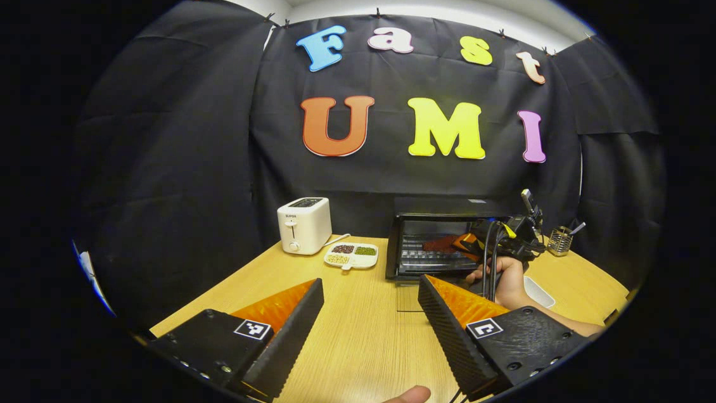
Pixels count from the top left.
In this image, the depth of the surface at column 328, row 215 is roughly seven hundred forty-one millimetres.
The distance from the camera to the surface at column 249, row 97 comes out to six hundred eighty-eight millimetres.
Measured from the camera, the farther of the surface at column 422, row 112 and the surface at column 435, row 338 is the surface at column 422, row 112.
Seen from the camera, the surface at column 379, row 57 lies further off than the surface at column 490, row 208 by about two hundred forty-eight millimetres.
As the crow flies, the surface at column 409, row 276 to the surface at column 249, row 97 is nine hundred seventy millimetres.
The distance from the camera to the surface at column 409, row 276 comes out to four hundred fifty-seven millimetres.
